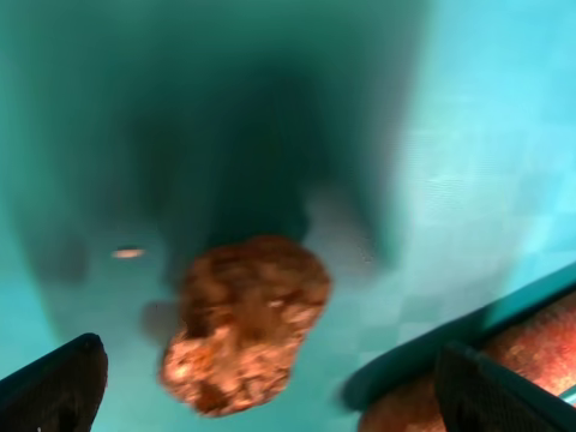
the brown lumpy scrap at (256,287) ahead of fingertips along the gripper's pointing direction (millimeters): 6
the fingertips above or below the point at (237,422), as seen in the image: above
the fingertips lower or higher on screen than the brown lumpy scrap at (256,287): lower
